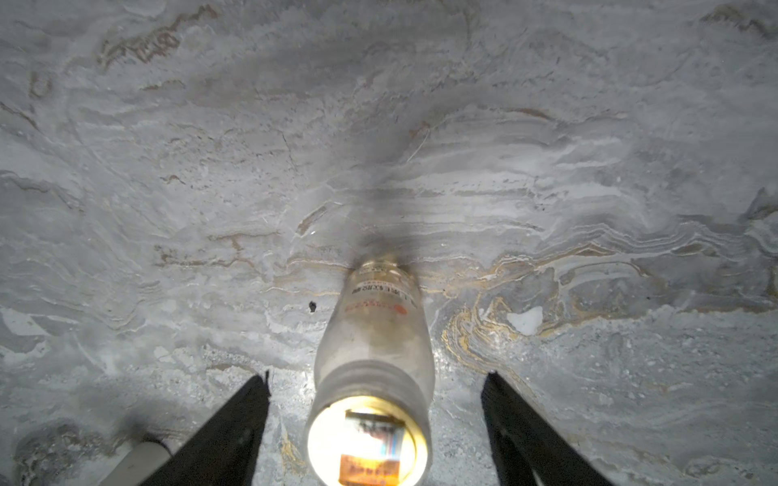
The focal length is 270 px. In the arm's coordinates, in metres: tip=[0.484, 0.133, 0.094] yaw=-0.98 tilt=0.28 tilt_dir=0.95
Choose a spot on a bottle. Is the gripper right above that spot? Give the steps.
Bottle: at (368, 444)
Going straight down, the gripper lands at: (373, 391)
Offset right in the picture ≈ 0.000 m
Offset up in the picture ≈ -0.004 m
Picture right, in the arm's axes = (cos(yaw), sin(yaw)) = (cos(-0.98), sin(-0.98)) = (0.557, -0.830)
Picture up, in the arm's axes = (-sin(yaw), cos(yaw)) = (0.830, 0.557)
Move = offset right * picture right + offset up * picture up = 0.000 * (0.557, -0.830) + (-0.004) * (0.830, 0.557) = (-0.003, -0.002) m
Target = tip + move = (0.484, 0.133) + (-0.003, -0.002) = (0.481, 0.131) m
Distance to move = sqrt((-0.003)^2 + (-0.002)^2) = 0.004 m
Lined up (within 0.02 m)? 0.004 < 0.02, so yes
